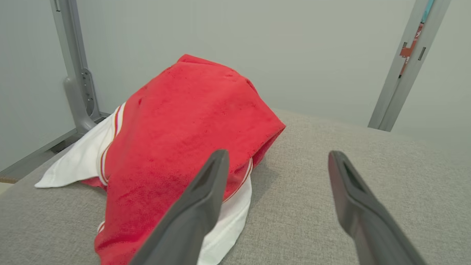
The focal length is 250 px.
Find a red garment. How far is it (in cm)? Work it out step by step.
Location: (197, 112)
Edges: (106, 204), (254, 88)
Size in pixels = √((254 − 106)² + (204 − 88)²) = 188 px
Physical size ≈ 16.2 cm
Depth = focal length × physical size / size in pixels = 250 × 16.2 / 188 = 21.5 cm
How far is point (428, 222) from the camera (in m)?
0.267
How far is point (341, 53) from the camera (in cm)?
68.3
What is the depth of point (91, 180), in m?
0.250
